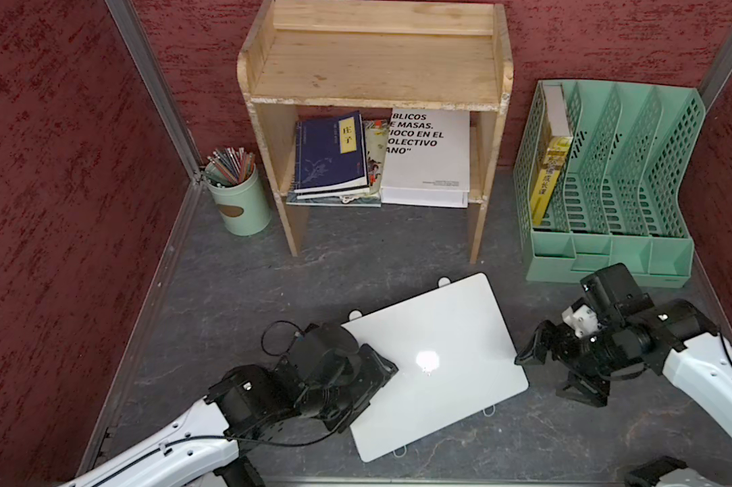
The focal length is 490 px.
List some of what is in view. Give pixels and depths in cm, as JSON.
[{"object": "green pencil cup", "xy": [249, 215], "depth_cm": 106.3}, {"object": "yellow book", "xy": [541, 206], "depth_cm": 106.1}]
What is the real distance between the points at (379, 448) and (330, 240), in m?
0.470
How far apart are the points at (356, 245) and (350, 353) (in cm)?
51.0
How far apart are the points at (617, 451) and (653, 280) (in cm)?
35.0
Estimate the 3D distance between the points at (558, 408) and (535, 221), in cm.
40.1
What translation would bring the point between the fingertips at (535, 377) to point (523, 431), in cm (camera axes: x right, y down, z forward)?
-0.3, 11.6, 6.8
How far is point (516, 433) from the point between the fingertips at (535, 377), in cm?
13.7
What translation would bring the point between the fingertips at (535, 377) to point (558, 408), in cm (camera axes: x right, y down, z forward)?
6.3, 8.5, 9.2
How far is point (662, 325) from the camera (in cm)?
55.6
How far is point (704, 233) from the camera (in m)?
1.119
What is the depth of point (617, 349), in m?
0.639
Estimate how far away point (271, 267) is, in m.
1.046
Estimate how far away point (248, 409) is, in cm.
52.2
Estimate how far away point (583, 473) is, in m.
0.801
